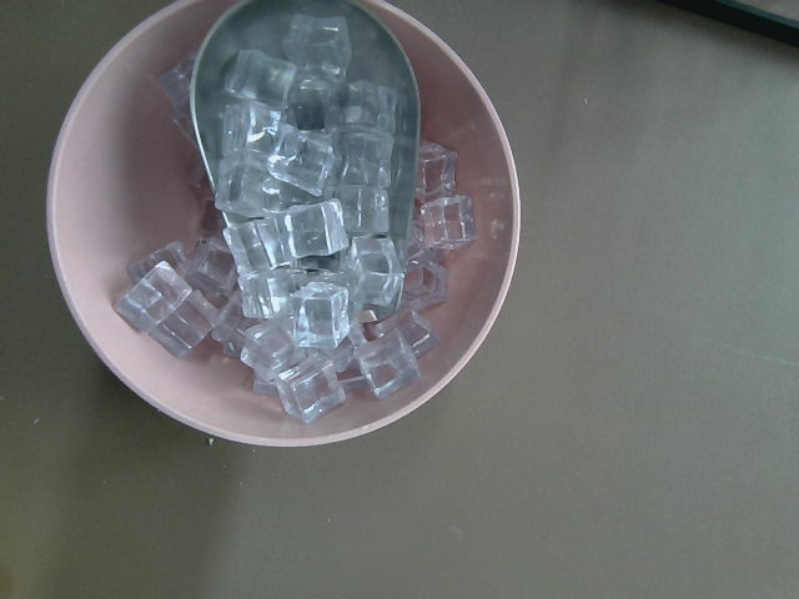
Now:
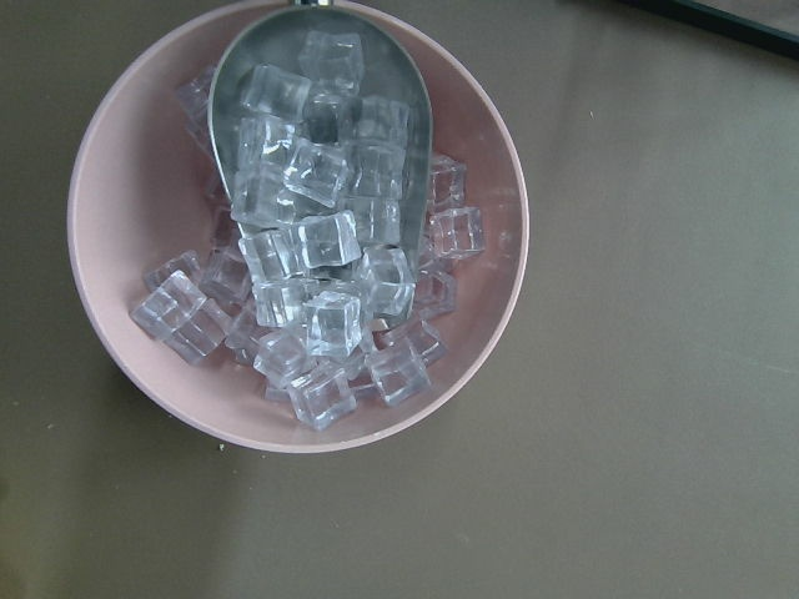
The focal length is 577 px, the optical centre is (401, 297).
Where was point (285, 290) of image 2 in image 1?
[271, 280]
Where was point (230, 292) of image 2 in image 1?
[217, 284]
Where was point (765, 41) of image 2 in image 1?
[762, 27]
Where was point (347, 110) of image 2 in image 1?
[334, 96]
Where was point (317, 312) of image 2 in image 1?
[304, 303]
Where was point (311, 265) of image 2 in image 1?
[298, 254]
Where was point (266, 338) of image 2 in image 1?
[253, 330]
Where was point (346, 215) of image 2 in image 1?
[333, 203]
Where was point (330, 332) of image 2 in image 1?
[317, 323]
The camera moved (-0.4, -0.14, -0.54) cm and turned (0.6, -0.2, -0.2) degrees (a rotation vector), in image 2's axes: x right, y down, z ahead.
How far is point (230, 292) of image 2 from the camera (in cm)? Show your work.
Same point in image 1: (217, 284)
Lens distortion: small
With the camera's turn undone = (217, 284) rotated by (-0.6, 0.2, 0.2) degrees = (219, 289)
Shift in x = 219 - 230 = -11 px
Pixels from centre = 219 - 401 = -182 px
Depth = (focal length * move right - pixels from centre * move ahead) / shift = (577 * (-0.4) - (-182) * (-0.54)) / (-11) = (-230.8 - 98.28) / (-11) = -329.08 / (-11) = 29.9 cm
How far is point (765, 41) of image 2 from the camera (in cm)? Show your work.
Same point in image 1: (762, 27)
Lens distortion: small
With the camera's turn undone = (762, 27) rotated by (-0.6, 0.2, 0.2) degrees = (764, 35)
Shift in y = 35 - 41 = -6 px, too small to triangulate
Estimated depth ~ 36.9 cm
